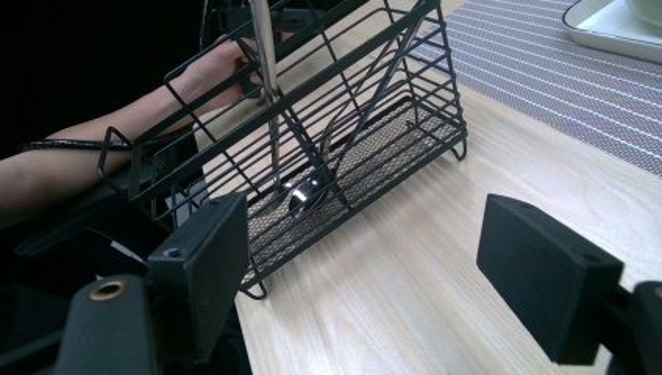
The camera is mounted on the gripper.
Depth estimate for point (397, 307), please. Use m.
roughly 0.216 meters
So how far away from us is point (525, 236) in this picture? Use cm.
roughly 8.1 centimeters
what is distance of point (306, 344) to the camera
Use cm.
roughly 22.5 centimeters
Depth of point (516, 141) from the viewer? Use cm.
roughly 25.9 centimeters
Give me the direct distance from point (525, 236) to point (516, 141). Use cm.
roughly 20.7 centimeters
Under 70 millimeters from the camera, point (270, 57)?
no
